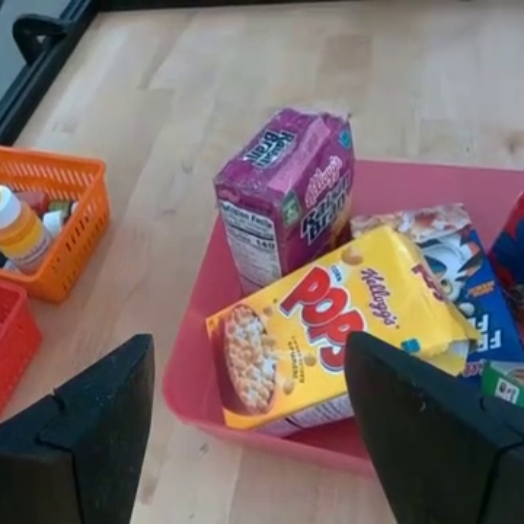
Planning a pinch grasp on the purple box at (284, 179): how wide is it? 0.077 m
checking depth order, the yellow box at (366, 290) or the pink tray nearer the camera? The yellow box
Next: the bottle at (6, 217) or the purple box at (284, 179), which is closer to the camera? The purple box
